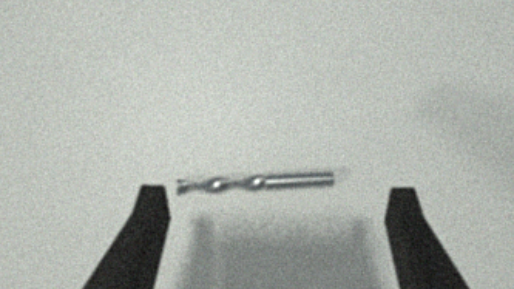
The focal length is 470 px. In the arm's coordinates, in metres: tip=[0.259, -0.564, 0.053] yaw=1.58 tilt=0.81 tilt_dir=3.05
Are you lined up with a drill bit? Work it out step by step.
Drill bit: pixel (260, 183)
Going straight down, the gripper lands at: (257, 195)
Offset right in the picture ≈ 0.001 m
Offset up in the picture ≈ 0.006 m
Picture right, in the arm's axes = (cos(yaw), sin(yaw)) = (cos(1.58), sin(1.58)) = (-0.009, 1.000)
Picture up, in the arm's axes = (-sin(yaw), cos(yaw)) = (-1.000, -0.009)
Move = offset right × picture right + offset up × picture up = 0.001 × (-0.009, 1.000) + 0.006 × (-1.000, -0.009) = (-0.006, 0.001) m
Target = tip + move = (0.259, -0.564) + (-0.006, 0.001) = (0.253, -0.563) m
Distance to move = √((-0.006)² + 0.001²) = 0.006 m
Lined up (within 0.02 m)? 0.006 < 0.02, so yes
